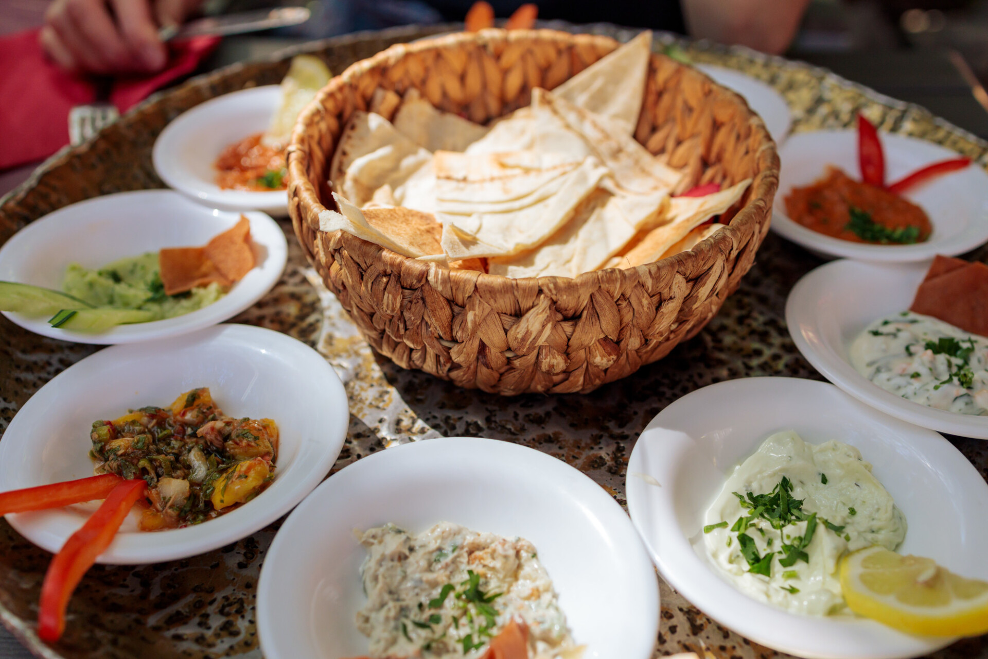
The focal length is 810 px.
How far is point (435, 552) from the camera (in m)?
0.305
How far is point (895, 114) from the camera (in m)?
0.550
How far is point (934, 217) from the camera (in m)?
0.471
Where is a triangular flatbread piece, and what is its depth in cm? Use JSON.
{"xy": [678, 225], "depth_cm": 36.5}
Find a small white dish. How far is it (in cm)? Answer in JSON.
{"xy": [210, 141], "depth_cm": 52.9}
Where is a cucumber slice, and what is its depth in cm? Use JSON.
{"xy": [98, 318], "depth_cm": 36.5}
